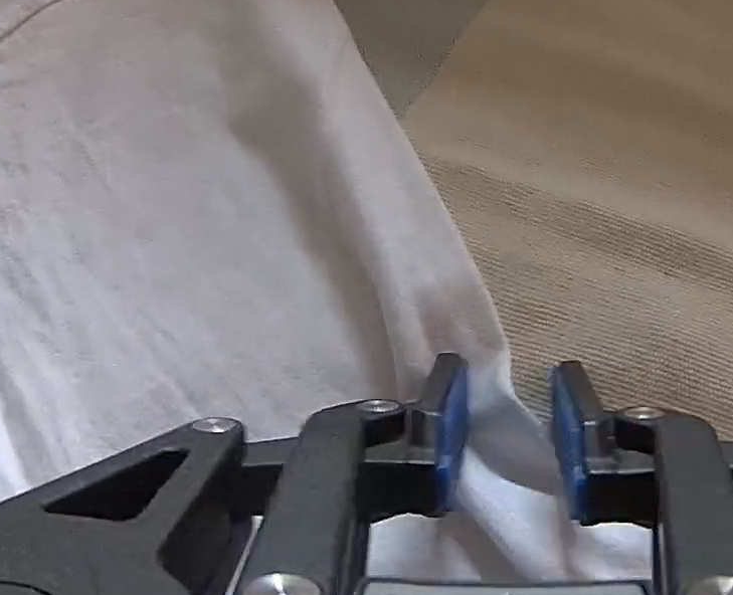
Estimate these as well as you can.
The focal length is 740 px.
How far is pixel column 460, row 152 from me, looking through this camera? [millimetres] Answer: 208mm, roughly.
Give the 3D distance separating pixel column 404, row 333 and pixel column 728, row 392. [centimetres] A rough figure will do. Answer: They're about 8cm apart.
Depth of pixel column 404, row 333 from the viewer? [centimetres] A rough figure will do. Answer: Maybe 17cm.
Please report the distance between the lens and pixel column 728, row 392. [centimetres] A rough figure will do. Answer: It's 17cm away.
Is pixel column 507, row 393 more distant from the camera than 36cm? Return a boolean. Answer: False
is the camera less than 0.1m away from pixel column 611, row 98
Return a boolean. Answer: False
